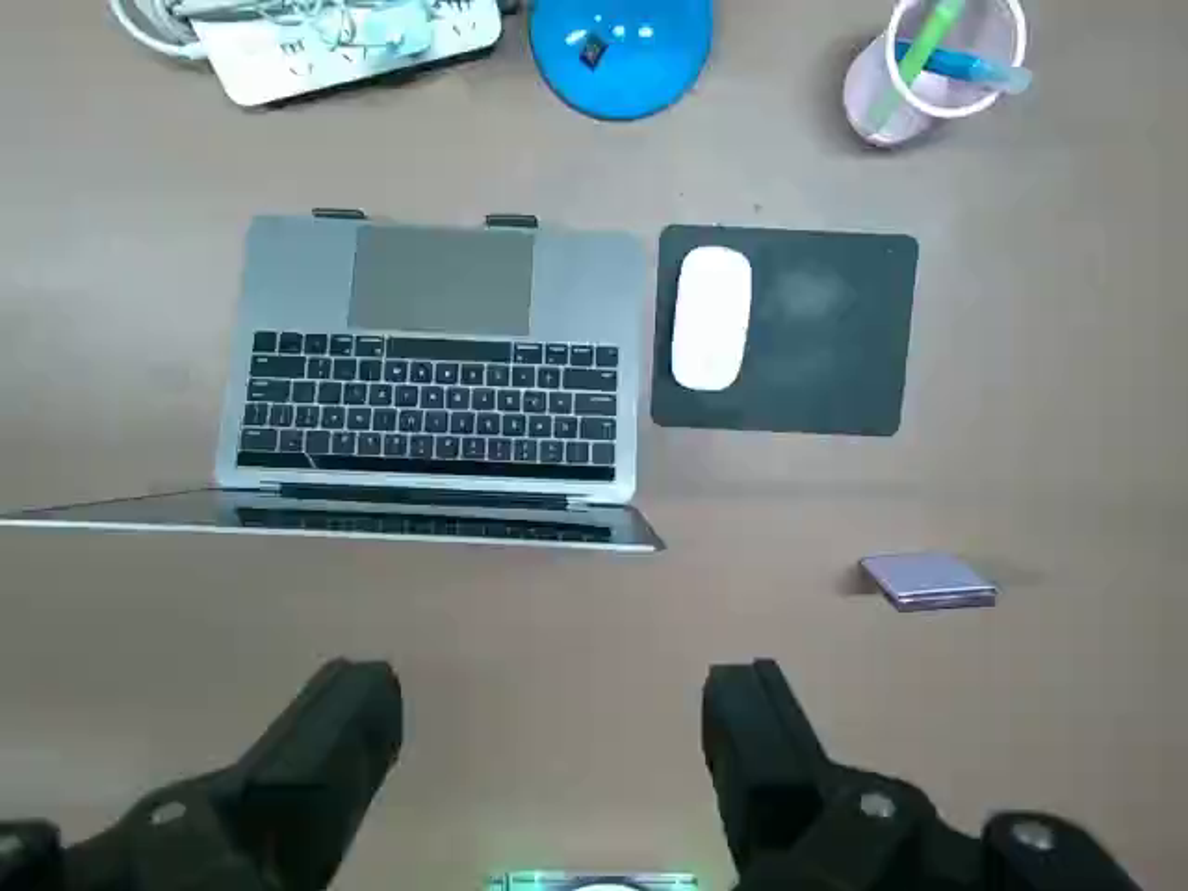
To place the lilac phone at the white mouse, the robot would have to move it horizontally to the left in the image.
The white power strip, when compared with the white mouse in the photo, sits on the left.
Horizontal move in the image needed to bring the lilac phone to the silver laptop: left.
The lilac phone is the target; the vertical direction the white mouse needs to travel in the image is down.
